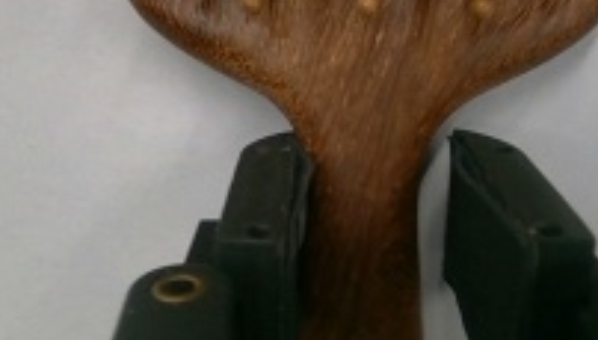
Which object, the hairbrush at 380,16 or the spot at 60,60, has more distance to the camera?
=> The spot at 60,60
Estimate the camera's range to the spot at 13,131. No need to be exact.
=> Approximately 0.12 m
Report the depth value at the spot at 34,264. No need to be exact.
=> Approximately 0.12 m
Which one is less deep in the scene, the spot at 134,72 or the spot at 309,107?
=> The spot at 309,107
